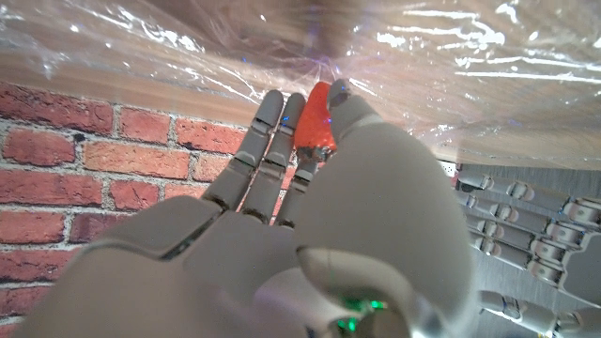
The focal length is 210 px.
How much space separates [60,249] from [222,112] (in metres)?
0.411

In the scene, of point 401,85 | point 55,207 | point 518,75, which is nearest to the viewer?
point 518,75

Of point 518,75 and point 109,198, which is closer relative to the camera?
point 518,75

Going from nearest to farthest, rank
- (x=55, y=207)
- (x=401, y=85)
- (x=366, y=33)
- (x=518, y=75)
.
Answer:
(x=366, y=33) → (x=518, y=75) → (x=401, y=85) → (x=55, y=207)

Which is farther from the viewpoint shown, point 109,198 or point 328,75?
point 109,198

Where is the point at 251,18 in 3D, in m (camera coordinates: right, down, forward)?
(-0.027, -0.075, 0.107)

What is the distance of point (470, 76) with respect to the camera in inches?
5.33

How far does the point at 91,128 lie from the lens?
41.1 cm

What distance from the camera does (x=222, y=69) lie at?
17.8 cm

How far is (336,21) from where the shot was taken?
10.1 cm

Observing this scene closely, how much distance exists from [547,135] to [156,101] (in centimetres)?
55.7

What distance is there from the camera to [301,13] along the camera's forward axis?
99 millimetres

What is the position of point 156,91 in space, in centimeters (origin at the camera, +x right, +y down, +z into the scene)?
(-20.1, -10.6, 28.3)

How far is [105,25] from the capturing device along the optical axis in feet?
0.434

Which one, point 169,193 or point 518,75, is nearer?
point 518,75

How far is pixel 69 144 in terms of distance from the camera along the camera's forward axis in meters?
0.399

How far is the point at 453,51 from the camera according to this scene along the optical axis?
4.41 inches

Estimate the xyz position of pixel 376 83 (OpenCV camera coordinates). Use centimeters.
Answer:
(5.7, -6.8, 16.5)

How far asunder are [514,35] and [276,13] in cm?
11.0

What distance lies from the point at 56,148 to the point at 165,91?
30.8 centimetres

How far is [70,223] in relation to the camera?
0.413m

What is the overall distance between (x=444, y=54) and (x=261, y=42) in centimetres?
10.6

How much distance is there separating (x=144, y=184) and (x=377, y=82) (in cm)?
50.5
